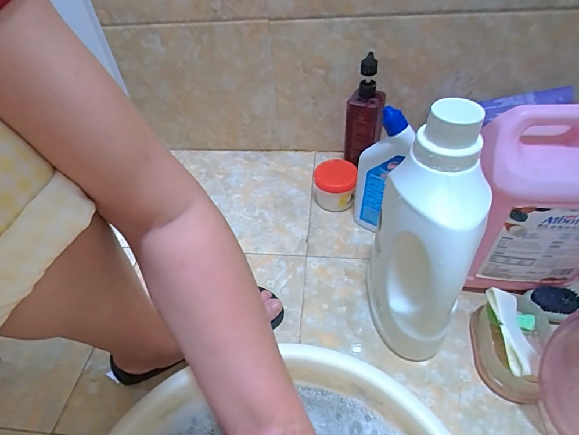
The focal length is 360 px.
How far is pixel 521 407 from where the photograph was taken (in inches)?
17.31

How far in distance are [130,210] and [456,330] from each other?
1.535 feet

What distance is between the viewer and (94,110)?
0.645ft

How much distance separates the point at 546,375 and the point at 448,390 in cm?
11.0

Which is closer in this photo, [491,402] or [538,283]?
[491,402]

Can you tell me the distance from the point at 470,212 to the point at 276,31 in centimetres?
47.9

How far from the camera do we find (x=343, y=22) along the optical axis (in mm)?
649

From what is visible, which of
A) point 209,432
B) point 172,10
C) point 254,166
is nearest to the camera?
point 209,432

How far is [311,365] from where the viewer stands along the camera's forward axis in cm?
36.3

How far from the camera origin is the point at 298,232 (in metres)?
0.666

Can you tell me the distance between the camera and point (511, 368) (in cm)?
41.5

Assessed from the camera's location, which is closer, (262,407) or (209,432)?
(262,407)

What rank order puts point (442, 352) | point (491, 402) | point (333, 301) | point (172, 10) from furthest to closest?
point (172, 10) → point (333, 301) → point (442, 352) → point (491, 402)

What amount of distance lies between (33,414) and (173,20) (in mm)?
651

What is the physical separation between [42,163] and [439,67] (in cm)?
67.8

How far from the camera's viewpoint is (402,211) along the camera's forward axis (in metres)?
0.377

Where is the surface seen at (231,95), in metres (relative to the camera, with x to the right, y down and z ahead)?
(-0.121, -0.253, 0.750)

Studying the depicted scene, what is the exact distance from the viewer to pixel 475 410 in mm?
439

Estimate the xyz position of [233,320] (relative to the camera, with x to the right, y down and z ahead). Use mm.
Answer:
(-42, 76, 268)

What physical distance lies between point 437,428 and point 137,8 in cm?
75.2

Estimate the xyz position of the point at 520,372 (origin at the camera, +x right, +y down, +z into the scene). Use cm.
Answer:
(26.1, 17.5, 40.8)

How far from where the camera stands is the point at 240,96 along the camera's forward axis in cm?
75.1

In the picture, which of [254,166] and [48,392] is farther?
[254,166]
